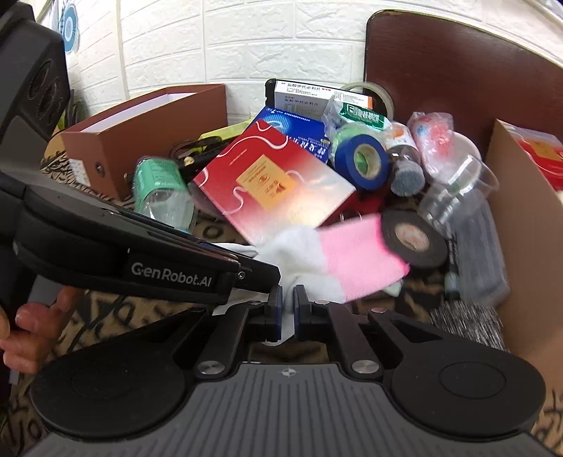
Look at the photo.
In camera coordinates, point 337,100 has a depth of 0.27 m.
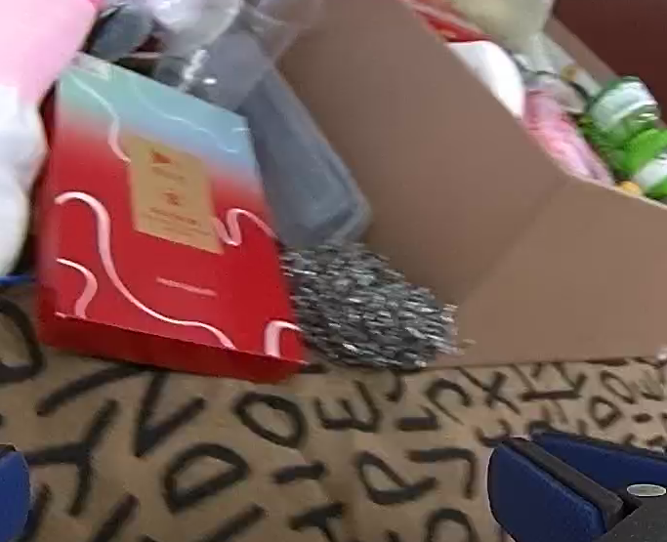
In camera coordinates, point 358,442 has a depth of 0.27 m.
